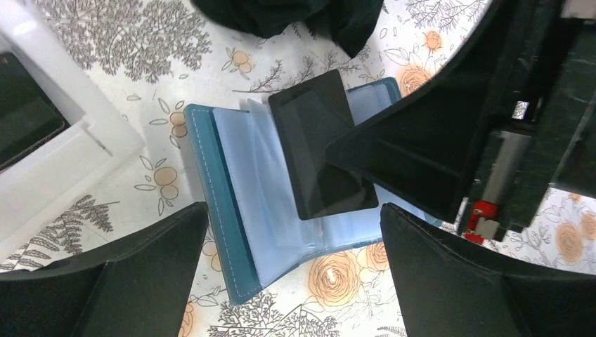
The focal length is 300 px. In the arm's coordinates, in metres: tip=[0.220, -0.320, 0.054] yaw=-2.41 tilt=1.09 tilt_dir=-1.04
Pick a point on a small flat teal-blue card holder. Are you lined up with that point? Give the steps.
Small flat teal-blue card holder: at (211, 189)
Spot straight below the gripper: (274, 212)
Offset right in the picture ≈ -0.039 m
Offset up in the picture ≈ 0.008 m
Picture right, in the arm's axes = (cos(yaw), sin(yaw)) = (cos(-2.41), sin(-2.41)) = (-0.744, -0.668)
Picture up, in the arm's axes = (-sin(yaw), cos(yaw)) = (0.668, -0.744)
Move = offset right · picture right + offset up · picture up = -0.039 · (-0.744, -0.668) + 0.008 · (0.668, -0.744) = (0.034, 0.020) m
New position = tip + move = (0.220, -0.320) + (0.034, 0.020) = (0.254, -0.300) m
Length of the move = √(0.034² + 0.020²) = 0.039 m
Lined up (within 0.02 m)? 0.039 ≥ 0.02, so no
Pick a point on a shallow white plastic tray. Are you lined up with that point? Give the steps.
Shallow white plastic tray: at (77, 161)
Spot straight below the gripper: (274, 212)
Offset right in the picture ≈ -0.097 m
Offset up in the picture ≈ 0.019 m
Picture right, in the arm's axes = (cos(yaw), sin(yaw)) = (cos(-2.41), sin(-2.41)) = (-0.744, -0.668)
Picture up, in the arm's axes = (-sin(yaw), cos(yaw)) = (0.668, -0.744)
Move = offset right · picture right + offset up · picture up = -0.097 · (-0.744, -0.668) + 0.019 · (0.668, -0.744) = (0.085, 0.051) m
New position = tip + move = (0.220, -0.320) + (0.085, 0.051) = (0.305, -0.269) m
Length of the move = √(0.085² + 0.051²) = 0.099 m
Lined up (within 0.02 m)? 0.099 ≥ 0.02, so no
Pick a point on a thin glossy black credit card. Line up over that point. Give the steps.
Thin glossy black credit card: at (317, 147)
Spot straight below the gripper: (274, 212)
Offset right in the picture ≈ 0.023 m
Offset up in the picture ≈ 0.039 m
Picture right, in the arm's axes = (cos(yaw), sin(yaw)) = (cos(-2.41), sin(-2.41)) = (-0.744, -0.668)
Picture up, in the arm's axes = (-sin(yaw), cos(yaw)) = (0.668, -0.744)
Move = offset right · picture right + offset up · picture up = 0.023 · (-0.744, -0.668) + 0.039 · (0.668, -0.744) = (0.009, -0.044) m
New position = tip + move = (0.220, -0.320) + (0.009, -0.044) = (0.229, -0.364) m
Length of the move = √(0.009² + (-0.044)²) = 0.045 m
Already lined up (within 0.02 m)? 0.045 ≥ 0.02, so no
